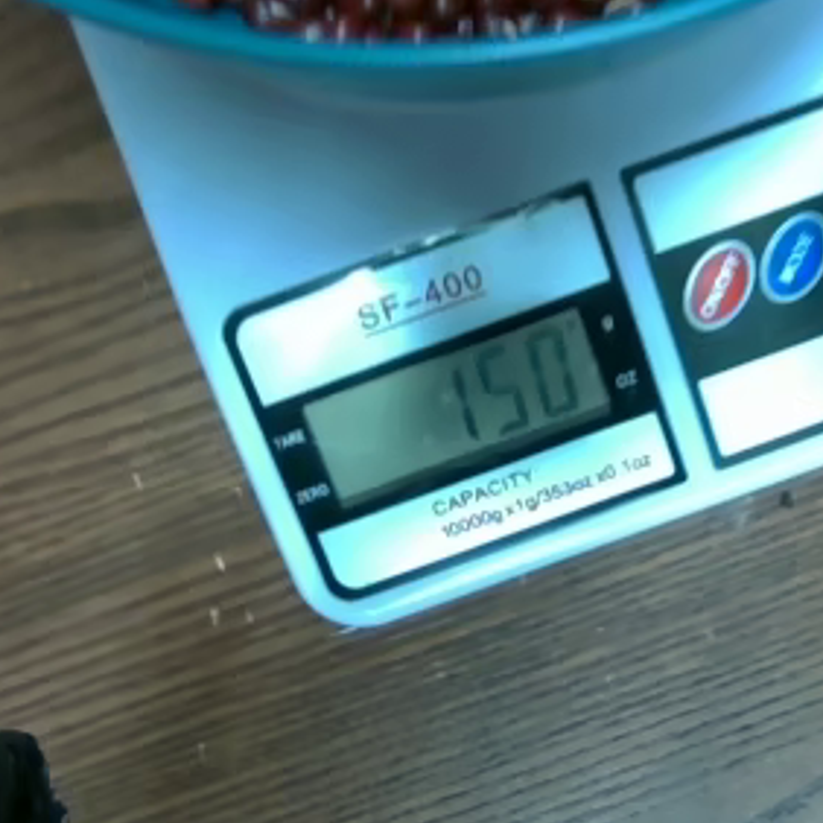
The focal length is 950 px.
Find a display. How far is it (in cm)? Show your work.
Location: (421, 421)
Endpoints: (322, 456), (594, 360)
Size in pixels = sqrt((594 - 322)^2 + (456 - 360)^2) = 288 px
True size ≈ 5.1 cm
Depth = focal length * true size / size in pixels = 950 * 5.1 / 288 = 16.8 cm
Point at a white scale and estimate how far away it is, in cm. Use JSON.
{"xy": [570, 304], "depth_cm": 16.6}
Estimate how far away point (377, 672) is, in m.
0.190
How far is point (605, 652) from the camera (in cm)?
19.0
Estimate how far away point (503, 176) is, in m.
0.162
